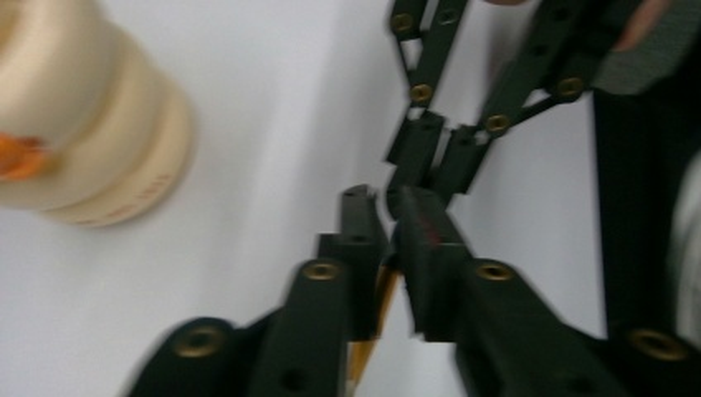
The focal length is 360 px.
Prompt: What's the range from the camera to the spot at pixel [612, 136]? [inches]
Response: About 8.5 in.

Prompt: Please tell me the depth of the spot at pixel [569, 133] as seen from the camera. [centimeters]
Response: Its depth is about 20.4 cm.

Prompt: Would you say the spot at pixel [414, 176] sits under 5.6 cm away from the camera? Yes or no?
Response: no

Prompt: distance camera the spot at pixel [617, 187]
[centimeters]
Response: 20.3 cm, roughly.

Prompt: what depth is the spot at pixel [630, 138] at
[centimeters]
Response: Roughly 21.3 cm.

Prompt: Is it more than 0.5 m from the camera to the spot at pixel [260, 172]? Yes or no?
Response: no

